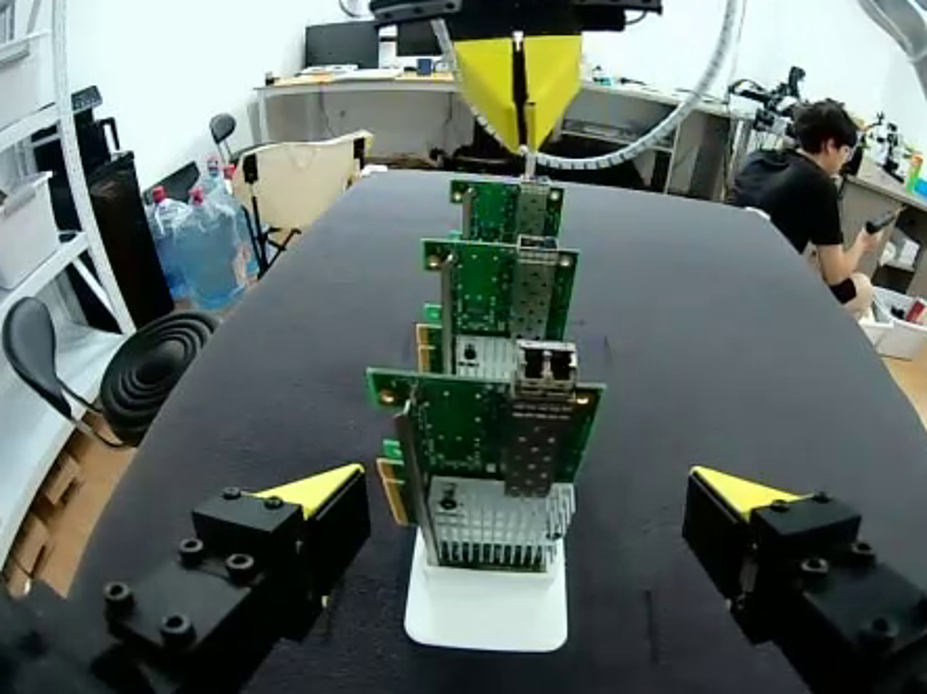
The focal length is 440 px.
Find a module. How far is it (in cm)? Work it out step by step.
Location: (496, 412)
Opposite edges: (369, 375), (578, 375)
Span in pixels = 578 - 369 = 209 px
Physical span ~ 5.7 cm
Distance = focal length * physical span / span in pixels = 440 * 5.7 / 209 = 12.0 cm
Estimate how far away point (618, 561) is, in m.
0.213
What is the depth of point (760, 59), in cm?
241.4
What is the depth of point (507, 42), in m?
0.131
